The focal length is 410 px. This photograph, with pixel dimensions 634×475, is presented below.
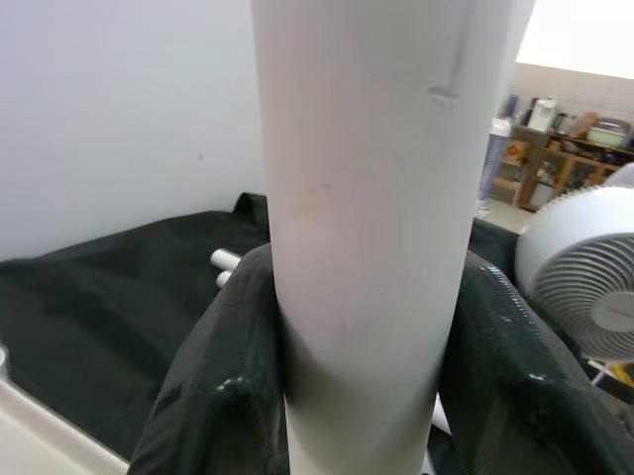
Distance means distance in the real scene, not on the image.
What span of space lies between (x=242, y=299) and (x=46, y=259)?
1.940 ft

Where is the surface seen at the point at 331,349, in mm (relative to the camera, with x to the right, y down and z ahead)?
(1, 18, 65)

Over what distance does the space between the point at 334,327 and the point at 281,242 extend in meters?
0.01

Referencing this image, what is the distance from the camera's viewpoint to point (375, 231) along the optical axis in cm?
5.6

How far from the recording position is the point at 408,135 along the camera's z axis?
0.05 m

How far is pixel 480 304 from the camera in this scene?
65 millimetres

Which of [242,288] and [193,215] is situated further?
[193,215]

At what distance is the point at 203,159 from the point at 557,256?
60.9 cm

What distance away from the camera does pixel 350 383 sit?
0.07m

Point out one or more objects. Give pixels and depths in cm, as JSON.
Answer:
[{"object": "white fan", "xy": [585, 287], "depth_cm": 60.6}]

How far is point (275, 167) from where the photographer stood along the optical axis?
0.199 feet

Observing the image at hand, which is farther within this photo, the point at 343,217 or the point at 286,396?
the point at 286,396

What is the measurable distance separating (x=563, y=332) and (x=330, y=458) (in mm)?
711

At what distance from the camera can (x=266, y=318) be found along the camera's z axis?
65 millimetres

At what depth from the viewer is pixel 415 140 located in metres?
0.05

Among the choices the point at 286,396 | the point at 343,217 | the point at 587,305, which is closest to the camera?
the point at 343,217

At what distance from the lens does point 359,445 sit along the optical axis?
0.07 m

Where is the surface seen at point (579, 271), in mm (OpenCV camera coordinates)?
(383, 51, 598)
